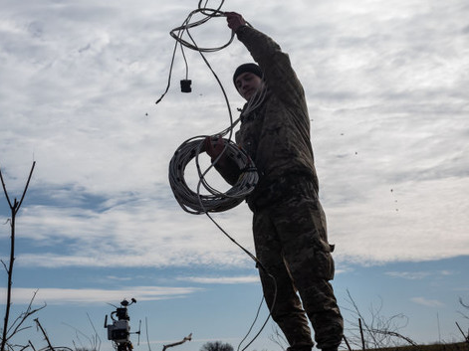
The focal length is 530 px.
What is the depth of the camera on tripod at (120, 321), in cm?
466.4
